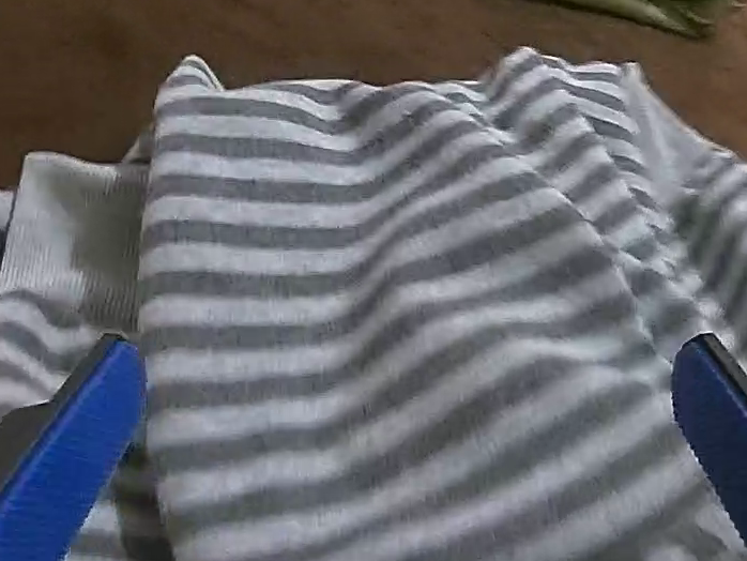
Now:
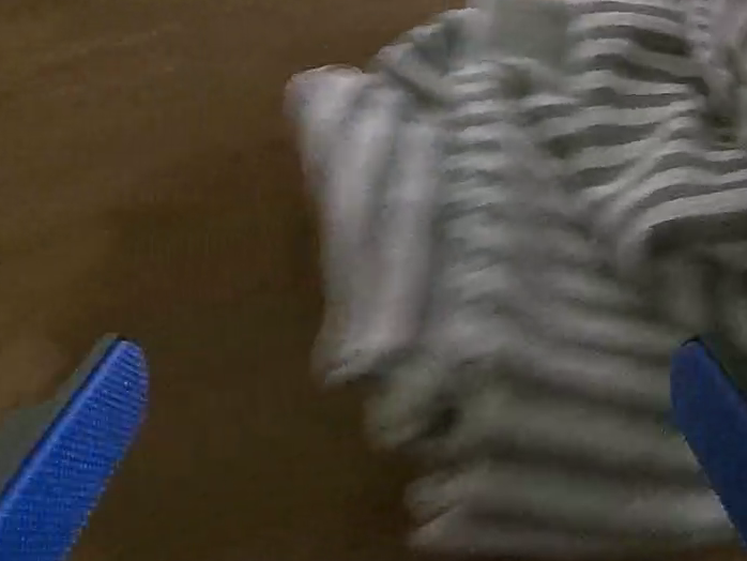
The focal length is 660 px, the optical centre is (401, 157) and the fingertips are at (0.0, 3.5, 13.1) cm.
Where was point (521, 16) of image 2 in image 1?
[73, 206]
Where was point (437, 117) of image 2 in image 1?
out of view
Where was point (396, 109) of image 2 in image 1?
out of view
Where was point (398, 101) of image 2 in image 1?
out of view
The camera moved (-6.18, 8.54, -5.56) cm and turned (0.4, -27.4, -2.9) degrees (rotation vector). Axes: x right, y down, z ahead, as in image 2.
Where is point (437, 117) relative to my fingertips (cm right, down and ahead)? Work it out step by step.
In image 1: out of view, so can't triangulate
Estimated depth ~ 25.3 cm
Right of the camera = (x - centre x) * depth / focal length = (437 - 401) * 25.3 / 660 = 1.4 cm
Down from the camera = (y - centre y) * depth / focal length = (117 - 157) * 25.3 / 660 = -1.5 cm
Offset = (right, down, depth) - fingertips = (1.4, -1.5, 25.3) - (0.0, 3.5, 13.1) = (1.4, -5.0, 12.2) cm
If I closed now, would that point be between the fingertips? no
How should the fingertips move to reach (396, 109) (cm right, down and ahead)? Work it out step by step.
In image 1: out of view, so can't triangulate
Estimated depth ~ 25.2 cm
Right of the camera = (x - centre x) * depth / focal length = (396 - 401) * 25.2 / 660 = -0.2 cm
Down from the camera = (y - centre y) * depth / focal length = (109 - 157) * 25.2 / 660 = -1.8 cm
Offset = (right, down, depth) - fingertips = (-0.2, -1.8, 25.2) - (0.0, 3.5, 13.1) = (-0.2, -5.3, 12.1) cm
If I closed now, would that point be between the fingertips? no
